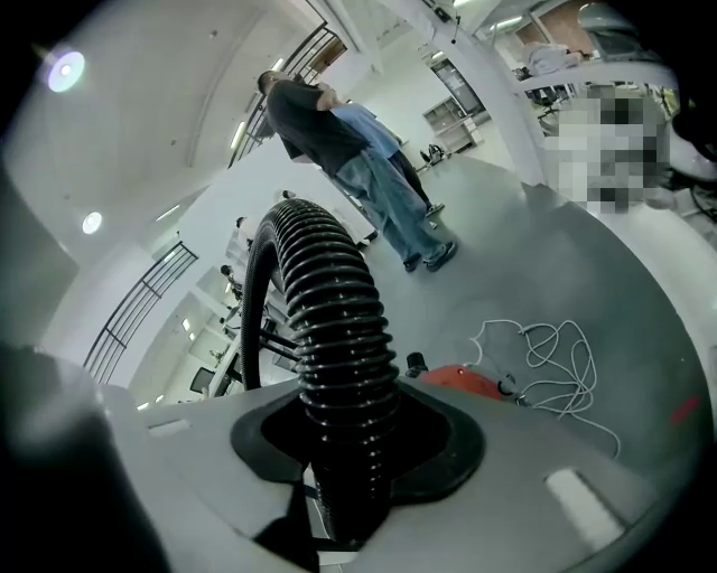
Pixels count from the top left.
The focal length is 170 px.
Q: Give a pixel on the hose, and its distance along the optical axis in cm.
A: column 331, row 326, 6.5 centimetres
